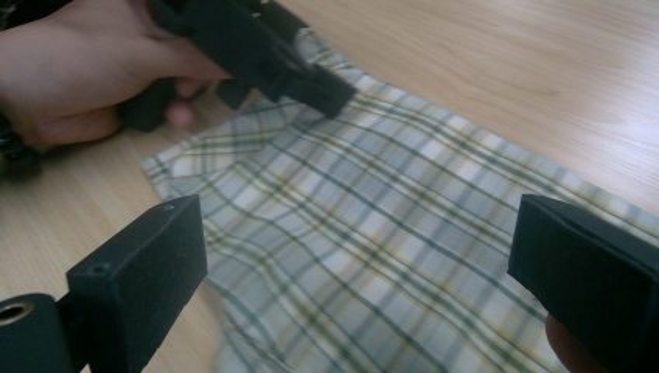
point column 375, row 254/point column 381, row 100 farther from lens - Point column 381, row 100.
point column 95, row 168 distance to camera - 206 mm.
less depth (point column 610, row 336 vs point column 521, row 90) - Point column 610, row 336.
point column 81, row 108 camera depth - 186 mm.
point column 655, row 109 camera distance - 225 mm.
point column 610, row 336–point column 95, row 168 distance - 245 mm.
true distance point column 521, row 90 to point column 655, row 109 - 84 mm.
